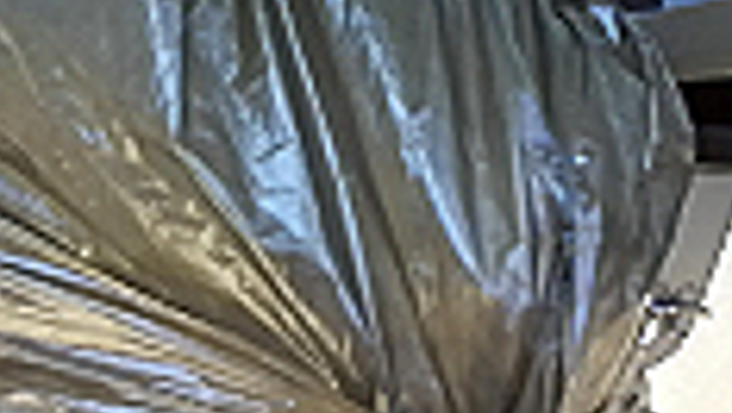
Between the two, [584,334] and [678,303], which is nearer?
[584,334]

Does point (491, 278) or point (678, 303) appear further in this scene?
point (678, 303)

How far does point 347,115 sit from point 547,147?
0.05 metres

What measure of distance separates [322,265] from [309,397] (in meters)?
0.03

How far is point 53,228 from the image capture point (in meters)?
0.14

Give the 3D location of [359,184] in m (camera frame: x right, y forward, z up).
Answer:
(-0.001, 0.125, 0.005)

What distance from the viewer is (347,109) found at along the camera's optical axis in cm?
12.6

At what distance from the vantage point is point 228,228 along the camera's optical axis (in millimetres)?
124

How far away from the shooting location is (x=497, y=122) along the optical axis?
5.08 inches

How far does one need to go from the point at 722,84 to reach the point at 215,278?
215 mm

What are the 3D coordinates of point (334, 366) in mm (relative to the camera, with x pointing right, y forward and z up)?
(-7, 122, -34)

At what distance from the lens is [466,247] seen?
0.12m

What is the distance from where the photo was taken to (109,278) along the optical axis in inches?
5.32

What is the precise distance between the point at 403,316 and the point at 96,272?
0.07 metres

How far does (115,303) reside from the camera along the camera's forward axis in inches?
5.30

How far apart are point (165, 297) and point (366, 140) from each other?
5.8 cm

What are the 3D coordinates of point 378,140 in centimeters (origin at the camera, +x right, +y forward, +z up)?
(0.3, 12.5, 1.5)

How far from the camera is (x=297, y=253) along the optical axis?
12.3cm

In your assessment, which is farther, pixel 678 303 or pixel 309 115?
pixel 678 303

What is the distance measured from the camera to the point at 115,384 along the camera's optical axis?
0.445 ft

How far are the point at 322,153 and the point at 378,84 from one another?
0.79 inches
